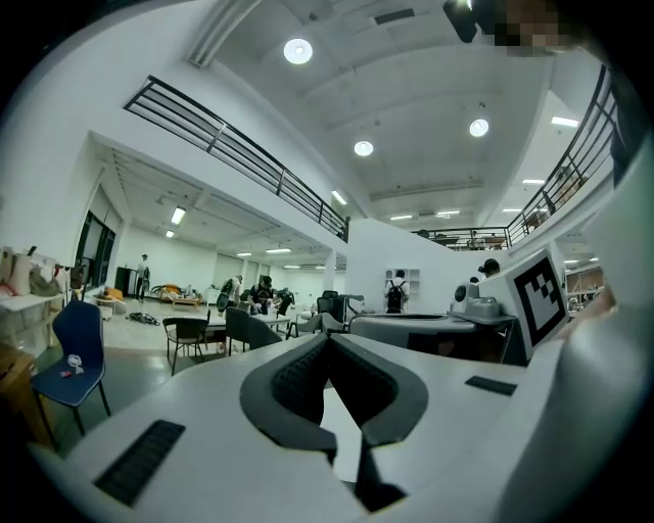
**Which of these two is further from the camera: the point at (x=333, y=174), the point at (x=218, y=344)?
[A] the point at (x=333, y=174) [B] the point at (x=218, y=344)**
A

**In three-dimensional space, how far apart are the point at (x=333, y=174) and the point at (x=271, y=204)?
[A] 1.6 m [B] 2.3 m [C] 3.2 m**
C

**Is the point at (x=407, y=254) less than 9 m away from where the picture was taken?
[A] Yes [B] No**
A

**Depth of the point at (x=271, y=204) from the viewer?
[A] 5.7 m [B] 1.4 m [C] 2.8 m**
C

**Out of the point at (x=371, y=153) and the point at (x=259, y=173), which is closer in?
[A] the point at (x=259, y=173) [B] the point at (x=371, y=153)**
A

